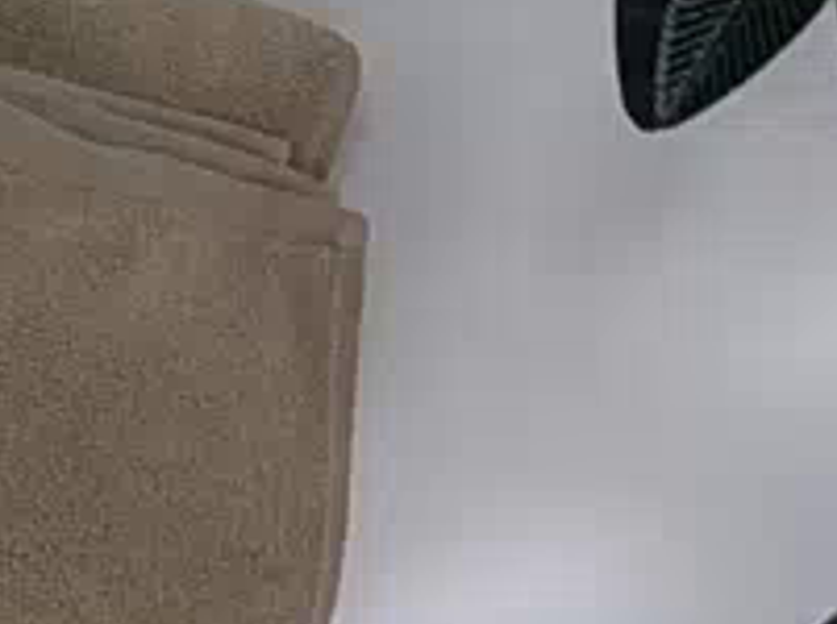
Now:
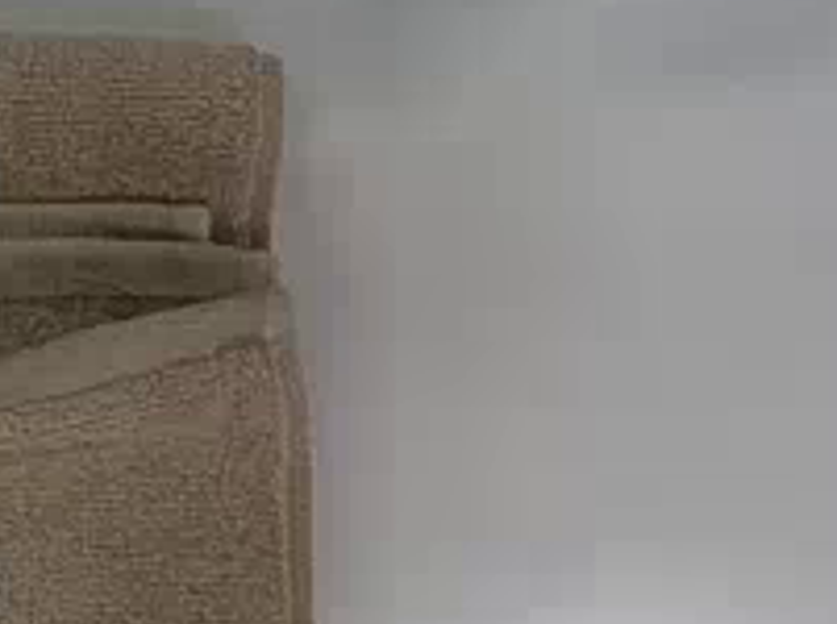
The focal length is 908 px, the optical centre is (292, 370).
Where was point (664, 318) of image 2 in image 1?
[476, 123]
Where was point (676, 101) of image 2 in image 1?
out of view
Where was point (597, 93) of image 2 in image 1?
out of view
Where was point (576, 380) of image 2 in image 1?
[425, 190]
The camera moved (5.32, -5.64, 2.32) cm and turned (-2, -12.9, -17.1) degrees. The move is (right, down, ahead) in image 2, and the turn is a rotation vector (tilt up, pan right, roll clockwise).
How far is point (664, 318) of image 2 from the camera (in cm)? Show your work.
In image 1: (476, 123)
Lens distortion: small
Without the rotation = (476, 123) rotated by (2, 12.9, 17.1) degrees = (781, 170)
Parallax in y = 170 - 318 = -148 px
Pixels from centre = 170 - 370 = -200 px
Depth = (focal length · move down - pixels from centre · move ahead) / parallax = (908 · (-5.64) - (-200) · 2.32) / (-148) = (-5121.12 - (-464)) / (-148) = -4657.12 / (-148) = 31.5 cm
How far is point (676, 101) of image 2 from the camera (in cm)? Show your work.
In image 1: out of view, so can't triangulate
Depth by eye ≈ 29.8 cm
